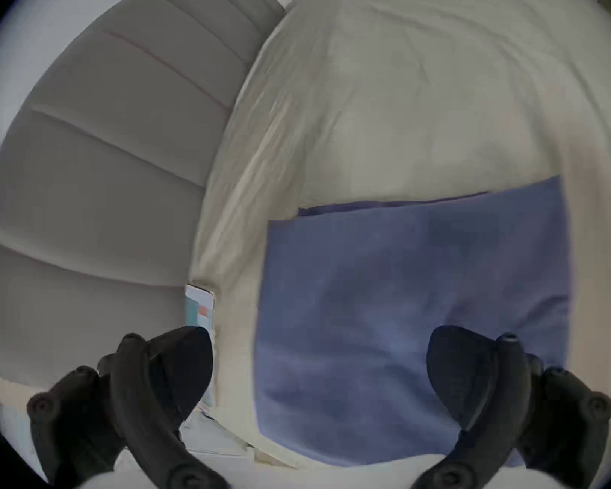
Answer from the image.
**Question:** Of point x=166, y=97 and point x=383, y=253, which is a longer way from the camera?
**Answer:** point x=166, y=97

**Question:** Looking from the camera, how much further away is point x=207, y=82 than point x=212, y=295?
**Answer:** about 5.4 cm

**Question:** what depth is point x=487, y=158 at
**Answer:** about 12.3 cm

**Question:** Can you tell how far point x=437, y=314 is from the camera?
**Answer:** about 12.7 cm

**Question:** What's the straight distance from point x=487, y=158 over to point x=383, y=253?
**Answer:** about 12.2 cm

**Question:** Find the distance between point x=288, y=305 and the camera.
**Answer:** about 19.1 cm

